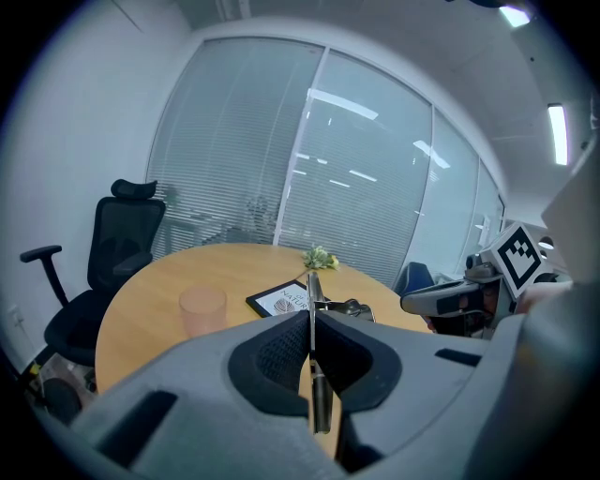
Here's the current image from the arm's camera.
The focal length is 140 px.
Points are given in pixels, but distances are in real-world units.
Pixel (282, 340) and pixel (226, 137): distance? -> 107.0 centimetres
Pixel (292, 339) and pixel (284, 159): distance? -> 91.7 centimetres
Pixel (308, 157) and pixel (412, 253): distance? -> 115.7 centimetres
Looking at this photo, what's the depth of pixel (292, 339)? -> 7.9 centimetres
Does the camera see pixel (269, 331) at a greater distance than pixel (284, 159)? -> No
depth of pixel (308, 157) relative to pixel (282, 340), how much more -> 73.1 centimetres
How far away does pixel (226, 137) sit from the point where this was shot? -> 71.3 centimetres
